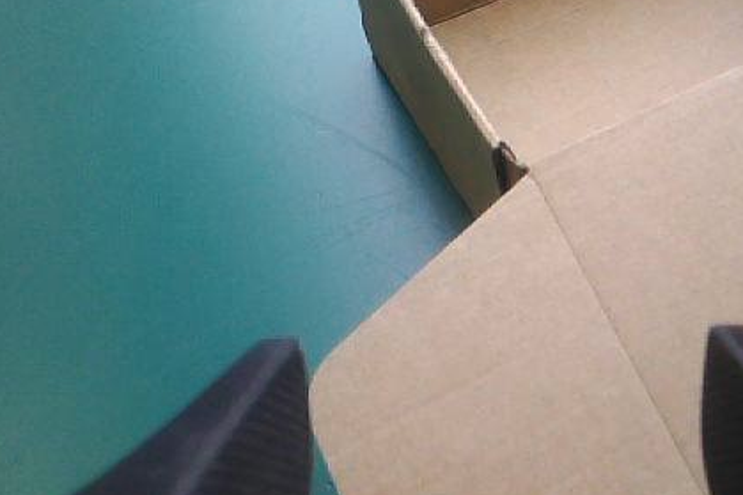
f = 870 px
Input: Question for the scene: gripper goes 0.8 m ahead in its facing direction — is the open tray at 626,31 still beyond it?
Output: no
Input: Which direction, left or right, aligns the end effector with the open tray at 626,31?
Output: right
